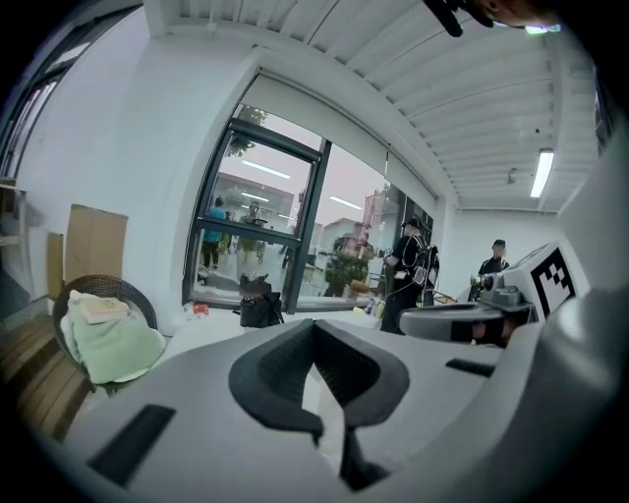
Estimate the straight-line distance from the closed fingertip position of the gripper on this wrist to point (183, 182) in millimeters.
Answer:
1019

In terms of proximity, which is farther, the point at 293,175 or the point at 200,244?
the point at 293,175

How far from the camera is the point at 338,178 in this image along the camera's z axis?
1471mm

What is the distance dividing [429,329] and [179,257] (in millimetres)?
1193

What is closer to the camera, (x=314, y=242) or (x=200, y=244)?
(x=200, y=244)

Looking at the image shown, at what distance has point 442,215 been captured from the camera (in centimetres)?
238.8

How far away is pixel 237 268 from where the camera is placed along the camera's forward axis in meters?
1.224

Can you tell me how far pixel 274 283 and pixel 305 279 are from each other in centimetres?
30.6

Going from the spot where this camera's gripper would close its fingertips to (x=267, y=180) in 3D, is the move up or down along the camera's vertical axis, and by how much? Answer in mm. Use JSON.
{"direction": "up", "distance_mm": 645}

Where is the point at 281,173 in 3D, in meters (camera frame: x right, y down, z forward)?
(-0.286, -0.671, 1.220)

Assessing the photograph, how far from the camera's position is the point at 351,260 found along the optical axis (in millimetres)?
1727

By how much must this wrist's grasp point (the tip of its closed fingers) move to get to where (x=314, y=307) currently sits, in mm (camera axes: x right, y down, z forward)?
(5, 572, 1386)

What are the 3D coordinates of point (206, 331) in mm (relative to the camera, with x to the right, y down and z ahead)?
(-592, 461, 654)

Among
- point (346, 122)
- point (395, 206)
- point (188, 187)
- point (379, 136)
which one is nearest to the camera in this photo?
point (188, 187)

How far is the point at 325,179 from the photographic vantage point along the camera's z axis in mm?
1406

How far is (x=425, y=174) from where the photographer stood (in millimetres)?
2008

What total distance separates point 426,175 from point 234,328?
126.88 inches

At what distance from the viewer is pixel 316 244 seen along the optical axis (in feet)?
4.853

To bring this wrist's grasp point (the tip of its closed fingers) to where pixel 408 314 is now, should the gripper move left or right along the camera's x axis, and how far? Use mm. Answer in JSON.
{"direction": "right", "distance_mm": 87}

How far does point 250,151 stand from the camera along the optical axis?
3.502 ft

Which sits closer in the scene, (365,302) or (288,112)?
(288,112)

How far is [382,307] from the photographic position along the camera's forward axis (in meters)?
1.640

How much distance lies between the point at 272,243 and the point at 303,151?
0.886m

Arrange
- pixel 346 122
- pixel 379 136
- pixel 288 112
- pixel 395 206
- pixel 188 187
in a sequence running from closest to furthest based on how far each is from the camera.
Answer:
pixel 188 187
pixel 288 112
pixel 346 122
pixel 379 136
pixel 395 206

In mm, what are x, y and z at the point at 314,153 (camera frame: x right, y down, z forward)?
(3, -913, 1280)

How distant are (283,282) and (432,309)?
4.559ft

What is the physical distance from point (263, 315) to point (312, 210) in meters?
0.955
